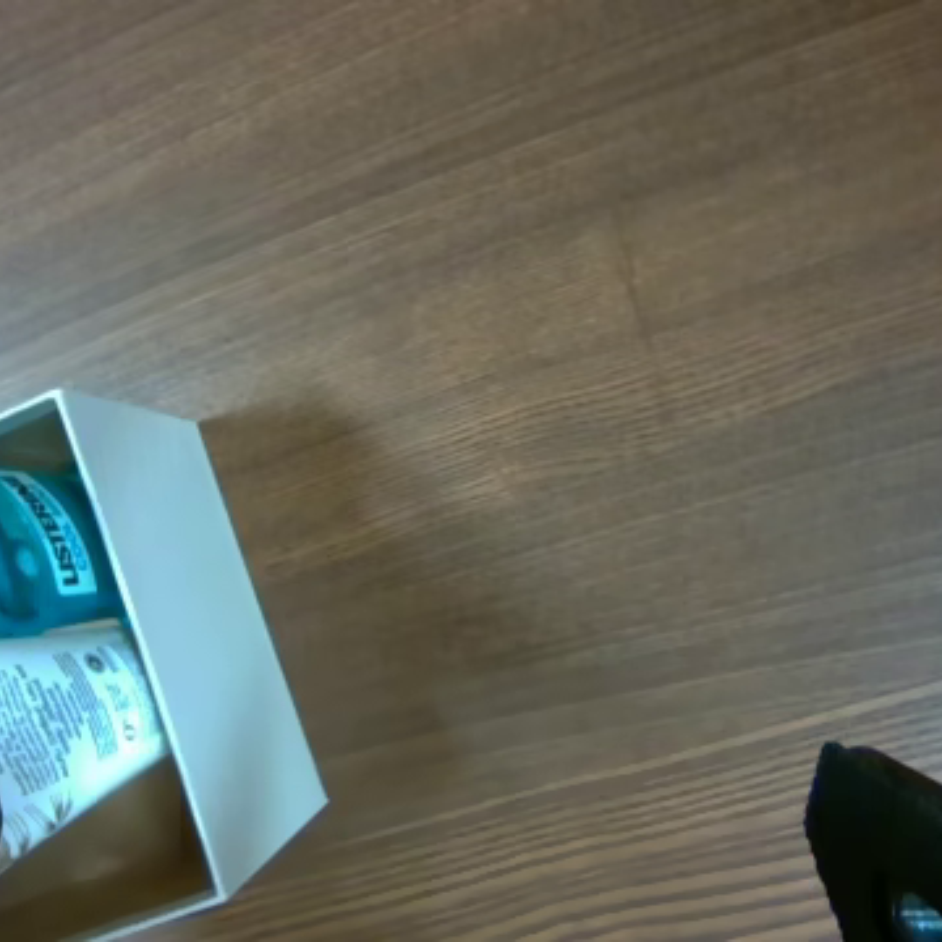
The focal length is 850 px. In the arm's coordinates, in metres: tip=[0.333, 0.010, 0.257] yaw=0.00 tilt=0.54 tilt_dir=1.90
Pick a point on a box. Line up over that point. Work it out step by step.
Box: at (210, 629)
Where the gripper would land: (550, 604)
Gap right in the image ≈ -0.129 m
Gap up in the image ≈ -0.008 m
Image right, in the arm's axes = (cos(yaw), sin(yaw)) = (cos(0.00), sin(0.00)) = (1.000, 0.000)
Image up, in the arm's axes = (-sin(yaw), cos(yaw)) = (0.000, 1.000)
Move = gap right × image right + gap up × image up = -0.129 × (1.000, 0.000) + (-0.008) × (0.000, 1.000) = (-0.129, -0.008) m
Goal = tip + move = (0.333, 0.010) + (-0.129, -0.008) = (0.204, 0.002) m
Length of the move = √((-0.129)² + (-0.008)²) = 0.129 m
Already lined up (within 0.02 m)? 0.129 ≥ 0.02, so no
